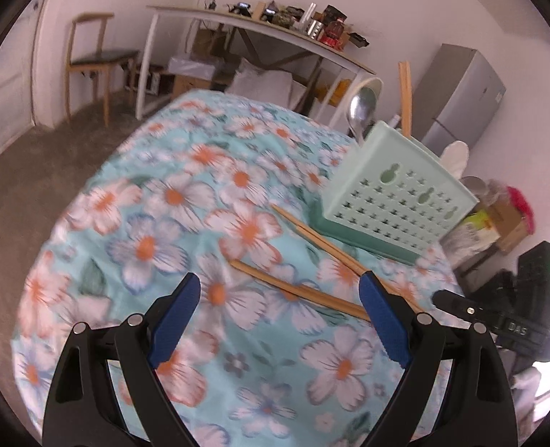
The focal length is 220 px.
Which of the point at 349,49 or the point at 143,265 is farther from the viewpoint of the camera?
the point at 349,49

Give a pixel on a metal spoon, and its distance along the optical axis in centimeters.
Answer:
[361, 110], 18.4 centimeters

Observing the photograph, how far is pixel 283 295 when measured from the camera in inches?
6.65

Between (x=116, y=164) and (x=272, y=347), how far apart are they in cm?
24.0

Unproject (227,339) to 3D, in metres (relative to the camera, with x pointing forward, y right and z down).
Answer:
(0.132, -0.032, 0.078)

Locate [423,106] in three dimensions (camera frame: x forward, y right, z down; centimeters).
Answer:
(151.3, 139.7, -109.5)

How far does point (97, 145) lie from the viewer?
795mm

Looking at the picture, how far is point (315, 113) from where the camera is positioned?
5.153 feet

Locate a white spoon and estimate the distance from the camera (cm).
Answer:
[455, 154], 19.9 cm

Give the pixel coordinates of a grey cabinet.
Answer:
(458, 96)

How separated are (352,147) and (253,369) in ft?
0.72

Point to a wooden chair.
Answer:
(95, 60)

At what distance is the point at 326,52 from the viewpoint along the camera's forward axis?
730mm

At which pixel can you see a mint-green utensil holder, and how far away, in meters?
(397, 192), 0.200 meters

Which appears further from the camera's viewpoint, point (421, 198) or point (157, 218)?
point (421, 198)

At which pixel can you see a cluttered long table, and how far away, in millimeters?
(261, 31), 698 millimeters

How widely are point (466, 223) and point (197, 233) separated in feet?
5.48

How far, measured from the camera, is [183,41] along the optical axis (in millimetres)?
1457

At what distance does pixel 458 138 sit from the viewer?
4.590 ft

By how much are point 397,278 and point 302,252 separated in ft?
0.47

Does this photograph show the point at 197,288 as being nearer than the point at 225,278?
Yes

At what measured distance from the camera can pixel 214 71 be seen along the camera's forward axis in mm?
992

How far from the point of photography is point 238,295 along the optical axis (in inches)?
6.11
